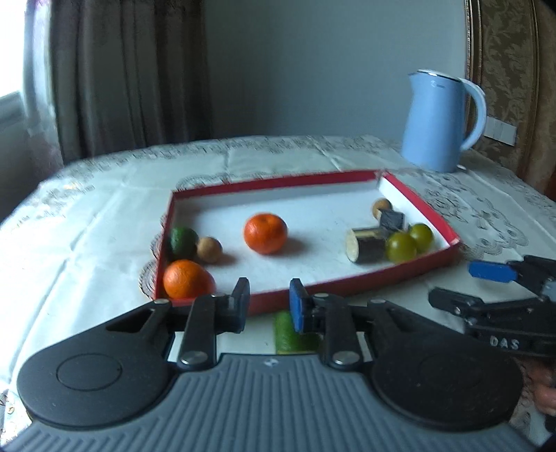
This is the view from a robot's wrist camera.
Measured in 3D, the distance from the orange near [265, 231] to the cut green fruit near [184, 239] is 0.080 metres.
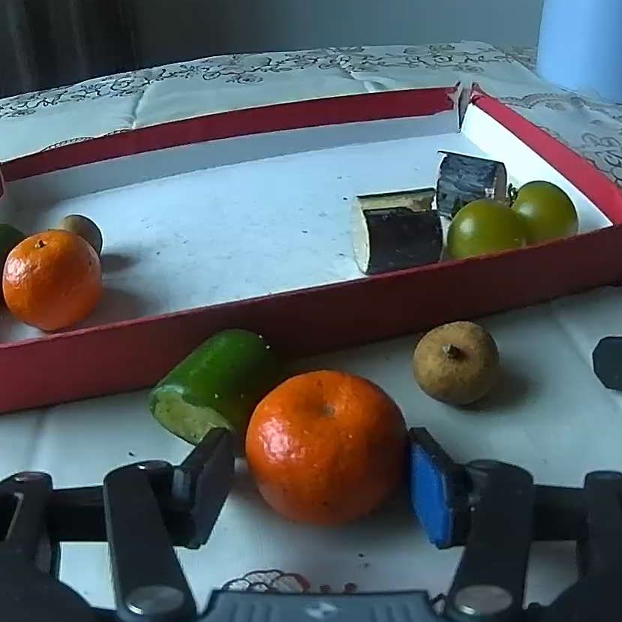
Measured in 3D, the distance from the orange near [326, 439] to the blue kettle near [608, 43] is 0.516 metres.
